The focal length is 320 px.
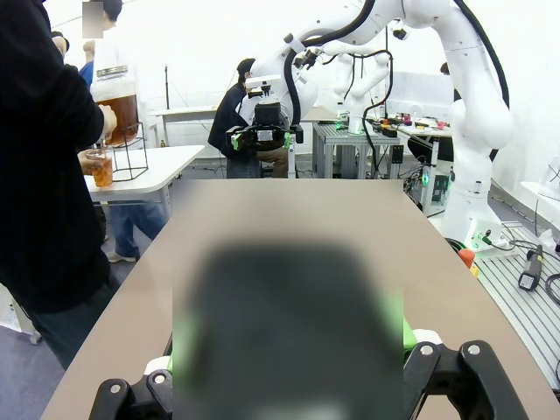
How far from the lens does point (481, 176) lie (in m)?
0.703

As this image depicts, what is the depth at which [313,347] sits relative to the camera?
83mm

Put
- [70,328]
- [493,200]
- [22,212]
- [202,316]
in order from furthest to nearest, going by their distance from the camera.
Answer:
[493,200], [70,328], [22,212], [202,316]

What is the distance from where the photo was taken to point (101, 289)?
57.6cm

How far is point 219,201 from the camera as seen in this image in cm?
77.0

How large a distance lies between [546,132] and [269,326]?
3319 mm

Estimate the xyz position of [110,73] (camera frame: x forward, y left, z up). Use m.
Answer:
(0.783, 0.543, 0.470)

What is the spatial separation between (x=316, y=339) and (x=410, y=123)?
9.065ft

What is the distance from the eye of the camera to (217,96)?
3736 mm

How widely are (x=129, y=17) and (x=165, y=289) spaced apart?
14.237 ft

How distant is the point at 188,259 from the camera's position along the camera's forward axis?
534 millimetres

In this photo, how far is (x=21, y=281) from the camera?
0.424 meters

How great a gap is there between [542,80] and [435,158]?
4.873 ft

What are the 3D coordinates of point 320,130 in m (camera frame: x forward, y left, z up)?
(2.582, -0.280, 0.820)

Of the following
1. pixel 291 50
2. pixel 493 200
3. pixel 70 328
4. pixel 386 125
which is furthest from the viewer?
pixel 493 200

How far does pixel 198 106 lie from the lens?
3.812 meters

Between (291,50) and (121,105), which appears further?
(121,105)

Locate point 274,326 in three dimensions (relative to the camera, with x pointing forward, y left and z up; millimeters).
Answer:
(87, 4, -28)

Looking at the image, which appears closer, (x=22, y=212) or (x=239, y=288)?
(x=239, y=288)

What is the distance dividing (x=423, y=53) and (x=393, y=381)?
4265mm

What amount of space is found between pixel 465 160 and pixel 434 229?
9.58 inches

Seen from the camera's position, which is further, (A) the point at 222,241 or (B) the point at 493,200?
(B) the point at 493,200

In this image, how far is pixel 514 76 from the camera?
2462mm
